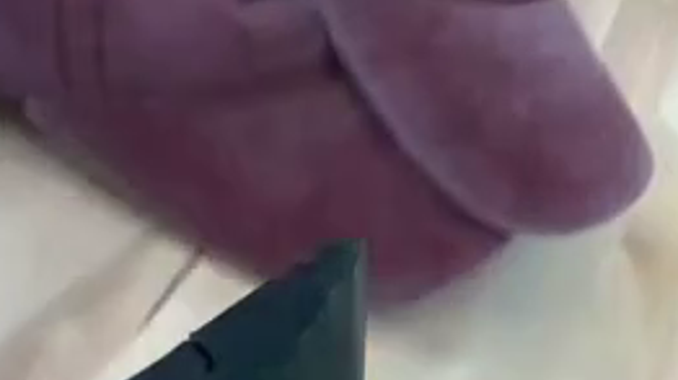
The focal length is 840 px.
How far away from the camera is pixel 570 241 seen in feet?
1.066

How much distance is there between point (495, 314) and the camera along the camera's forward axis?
0.287 metres

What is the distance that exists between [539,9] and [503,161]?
0.050 m

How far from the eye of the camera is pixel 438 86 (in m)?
0.233

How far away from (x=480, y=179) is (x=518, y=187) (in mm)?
13

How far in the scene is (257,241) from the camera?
238mm

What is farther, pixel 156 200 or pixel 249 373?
pixel 156 200

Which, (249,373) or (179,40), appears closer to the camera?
(249,373)

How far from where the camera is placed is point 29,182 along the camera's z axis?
224 mm

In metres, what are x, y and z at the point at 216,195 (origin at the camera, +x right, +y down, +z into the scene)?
(-0.032, 0.001, 0.232)

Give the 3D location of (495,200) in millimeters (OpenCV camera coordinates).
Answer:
(47, 3, 245)

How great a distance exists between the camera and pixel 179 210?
0.770 ft

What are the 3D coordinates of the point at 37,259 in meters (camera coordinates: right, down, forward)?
(-0.072, 0.016, 0.217)

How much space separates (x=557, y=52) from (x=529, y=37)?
0.013 metres

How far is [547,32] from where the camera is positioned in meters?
0.251

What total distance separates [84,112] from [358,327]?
14.1 cm

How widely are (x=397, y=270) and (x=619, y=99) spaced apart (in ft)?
0.322

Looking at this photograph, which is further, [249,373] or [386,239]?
[386,239]

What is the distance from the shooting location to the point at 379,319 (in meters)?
0.261

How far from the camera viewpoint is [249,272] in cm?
24.4

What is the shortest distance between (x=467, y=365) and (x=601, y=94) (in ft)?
0.322
